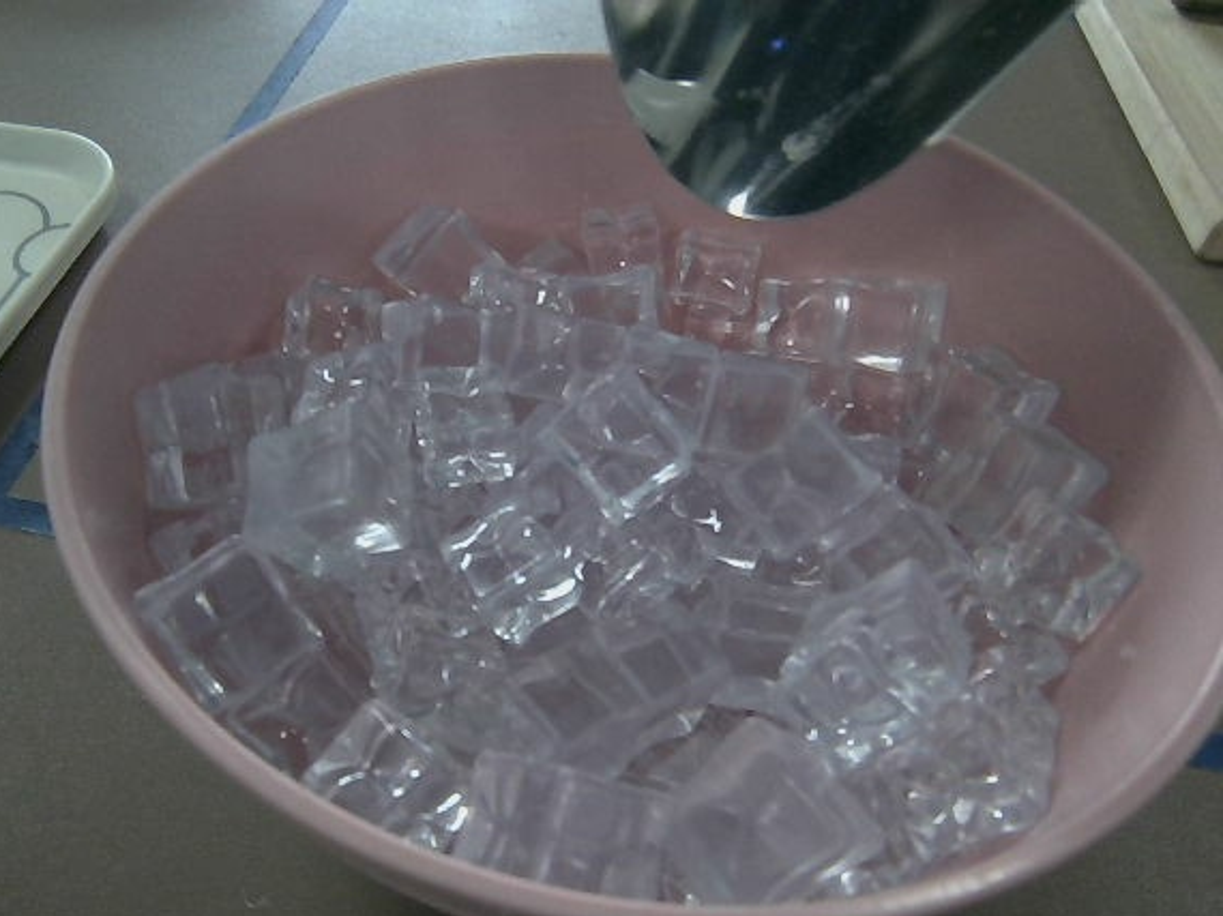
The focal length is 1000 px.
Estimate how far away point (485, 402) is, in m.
0.216
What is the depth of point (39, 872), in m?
0.205
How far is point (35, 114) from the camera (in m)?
0.379
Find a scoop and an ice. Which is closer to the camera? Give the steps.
Scoop: pixel (777, 106), depth ≈ 17.4 cm
Ice: pixel (548, 841), depth ≈ 14.2 cm
Comparison: 14.2 < 17.4
Closer: ice
